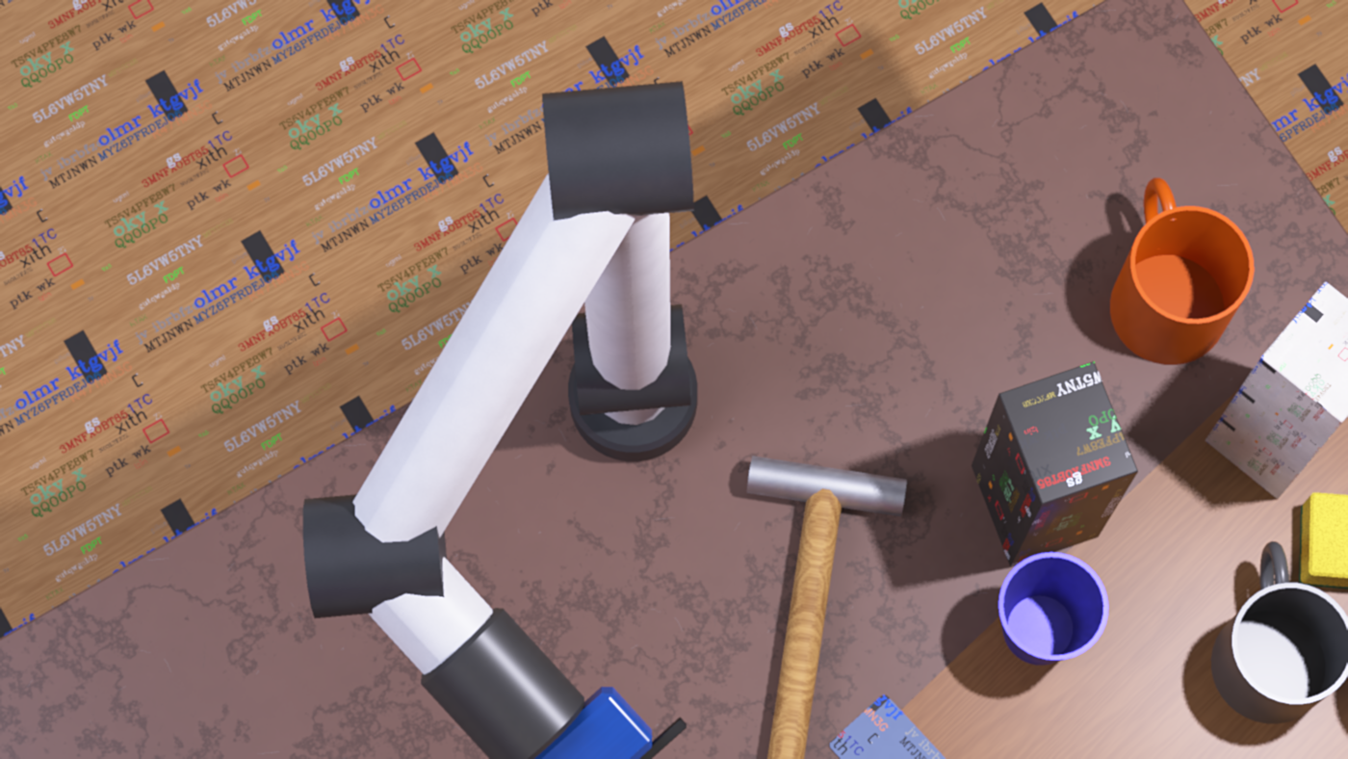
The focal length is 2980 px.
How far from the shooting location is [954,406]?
2133 millimetres

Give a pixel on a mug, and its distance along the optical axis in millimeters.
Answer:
(1281, 647), 2081 millimeters

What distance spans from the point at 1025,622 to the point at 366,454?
1.580 feet

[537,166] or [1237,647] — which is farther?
[537,166]

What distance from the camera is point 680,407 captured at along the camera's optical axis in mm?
2098

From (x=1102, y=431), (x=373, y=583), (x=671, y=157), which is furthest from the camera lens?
(x=1102, y=431)

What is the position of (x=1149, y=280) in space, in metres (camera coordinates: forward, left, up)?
(2.154, -0.343, 0.071)

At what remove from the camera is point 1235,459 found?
6.924ft

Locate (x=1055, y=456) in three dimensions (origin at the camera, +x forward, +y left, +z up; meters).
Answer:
(1.922, -0.246, -0.049)

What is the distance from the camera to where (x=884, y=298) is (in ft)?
7.071

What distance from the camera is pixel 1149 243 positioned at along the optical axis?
6.940 ft

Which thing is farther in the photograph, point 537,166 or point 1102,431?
point 537,166

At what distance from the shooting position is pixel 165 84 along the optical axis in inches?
117.12

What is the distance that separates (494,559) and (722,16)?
1.029m

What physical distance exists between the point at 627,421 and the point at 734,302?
132 mm

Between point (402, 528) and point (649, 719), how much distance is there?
1.467 feet

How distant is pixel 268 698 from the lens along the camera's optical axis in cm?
207.8

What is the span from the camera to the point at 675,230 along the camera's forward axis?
2.931 metres
